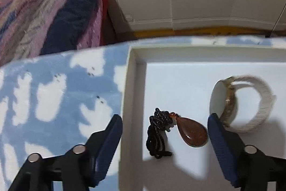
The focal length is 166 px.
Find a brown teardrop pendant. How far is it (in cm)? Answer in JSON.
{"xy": [192, 133], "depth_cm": 15.5}
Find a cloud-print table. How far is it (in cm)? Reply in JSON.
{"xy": [37, 97], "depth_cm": 18.5}
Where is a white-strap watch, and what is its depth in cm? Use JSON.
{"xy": [241, 104], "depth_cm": 17.6}
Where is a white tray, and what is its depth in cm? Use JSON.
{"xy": [134, 97], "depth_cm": 18.1}
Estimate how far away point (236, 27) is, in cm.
108.9
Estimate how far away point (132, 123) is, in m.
0.167
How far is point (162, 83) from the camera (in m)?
0.192
